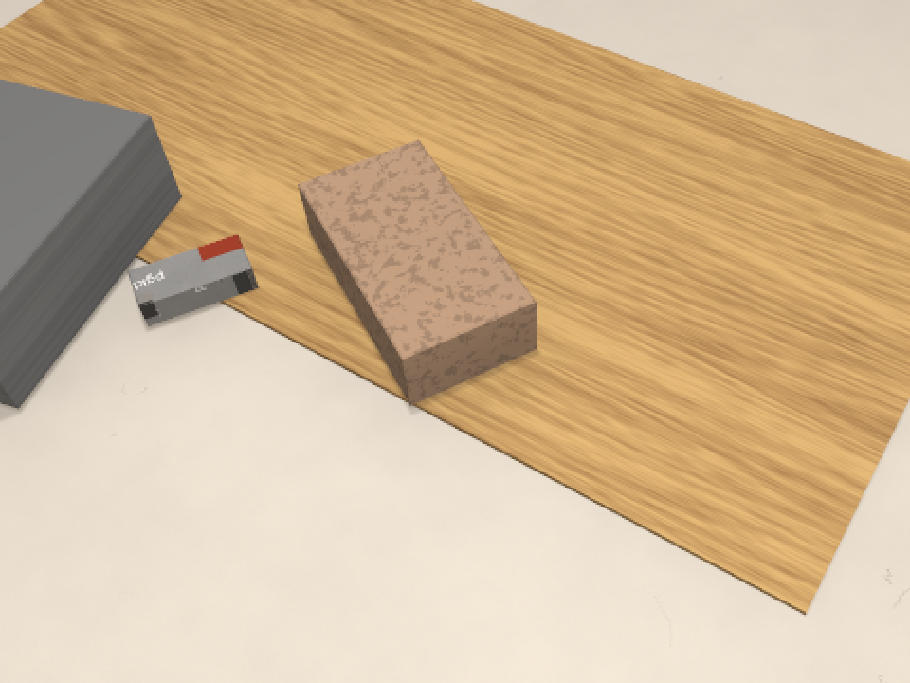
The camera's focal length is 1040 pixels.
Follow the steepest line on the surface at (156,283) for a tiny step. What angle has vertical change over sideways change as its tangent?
Approximately 0°.

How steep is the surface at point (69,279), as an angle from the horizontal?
Approximately 90°.

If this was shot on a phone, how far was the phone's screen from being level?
Approximately 38°.

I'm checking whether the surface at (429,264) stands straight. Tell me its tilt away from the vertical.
Approximately 90°.

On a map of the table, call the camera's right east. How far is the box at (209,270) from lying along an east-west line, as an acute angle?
Approximately 23°.

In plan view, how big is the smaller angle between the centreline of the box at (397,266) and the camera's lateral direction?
Approximately 64°.

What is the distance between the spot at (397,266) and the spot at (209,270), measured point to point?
Approximately 4 inches.

